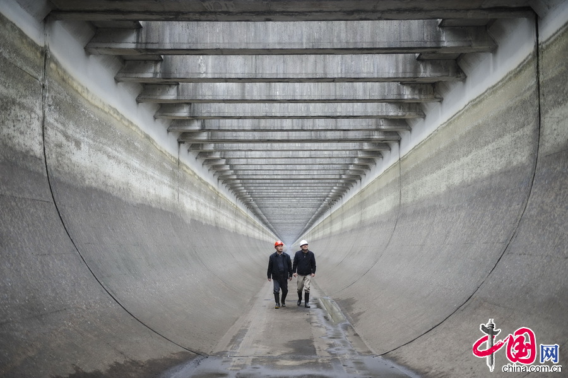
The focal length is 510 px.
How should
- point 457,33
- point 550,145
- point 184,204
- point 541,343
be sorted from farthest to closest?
point 184,204
point 457,33
point 550,145
point 541,343

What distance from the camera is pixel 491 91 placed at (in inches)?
390

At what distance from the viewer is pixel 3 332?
17.9ft

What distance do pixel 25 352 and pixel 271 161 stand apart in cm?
1891

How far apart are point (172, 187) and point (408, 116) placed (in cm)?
782

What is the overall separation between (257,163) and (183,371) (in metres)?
16.9

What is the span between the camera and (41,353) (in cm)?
573

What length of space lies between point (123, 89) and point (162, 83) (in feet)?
4.21

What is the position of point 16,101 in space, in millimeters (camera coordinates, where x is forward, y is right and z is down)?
(7375, -3879, -1264)

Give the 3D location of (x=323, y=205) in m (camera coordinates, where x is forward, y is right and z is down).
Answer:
(46.16, 3.58, 1.49)

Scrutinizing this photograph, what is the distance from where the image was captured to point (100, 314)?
7.59m

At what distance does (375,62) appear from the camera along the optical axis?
1109 cm

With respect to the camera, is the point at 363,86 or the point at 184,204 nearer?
the point at 363,86

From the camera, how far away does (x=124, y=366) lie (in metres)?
6.65

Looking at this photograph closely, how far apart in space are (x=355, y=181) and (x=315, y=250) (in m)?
24.2

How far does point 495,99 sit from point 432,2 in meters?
3.02

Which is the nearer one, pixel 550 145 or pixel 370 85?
pixel 550 145

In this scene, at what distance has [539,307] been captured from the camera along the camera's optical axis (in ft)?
20.3

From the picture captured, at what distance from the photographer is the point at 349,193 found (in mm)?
33625

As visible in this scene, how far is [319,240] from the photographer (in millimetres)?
54875

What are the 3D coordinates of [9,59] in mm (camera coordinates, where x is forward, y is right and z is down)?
(7180, -3883, -1828)

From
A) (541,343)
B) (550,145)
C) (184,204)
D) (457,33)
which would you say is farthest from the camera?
(184,204)

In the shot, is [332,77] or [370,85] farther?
[370,85]
